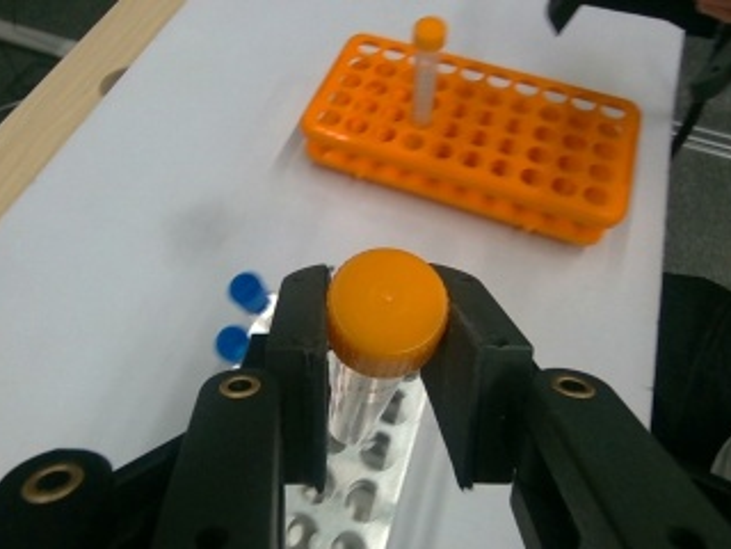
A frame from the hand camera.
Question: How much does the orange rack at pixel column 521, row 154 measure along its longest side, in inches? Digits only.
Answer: 9.5

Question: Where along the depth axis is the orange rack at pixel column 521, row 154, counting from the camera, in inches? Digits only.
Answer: 14.2

